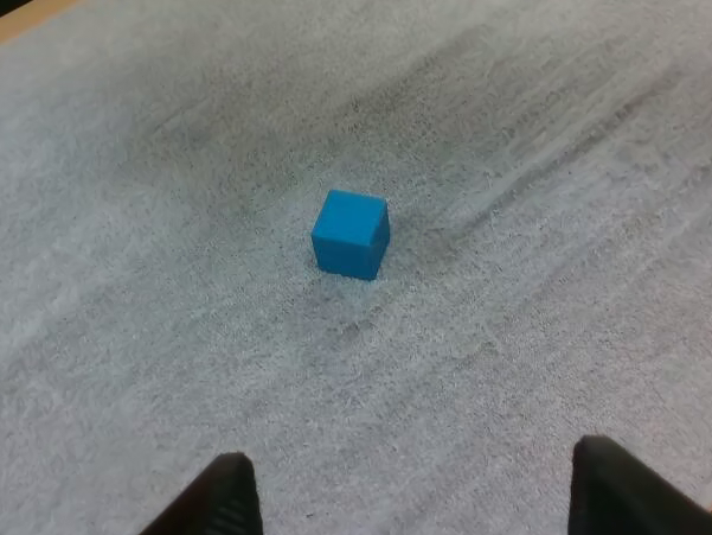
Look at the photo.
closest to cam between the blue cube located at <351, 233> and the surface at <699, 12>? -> the blue cube located at <351, 233>
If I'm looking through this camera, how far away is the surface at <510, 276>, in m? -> 0.468 m
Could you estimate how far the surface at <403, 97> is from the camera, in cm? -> 57.4 cm
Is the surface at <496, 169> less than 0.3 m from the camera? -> no
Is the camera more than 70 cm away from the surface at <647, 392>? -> no
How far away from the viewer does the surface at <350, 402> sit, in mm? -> 428 mm
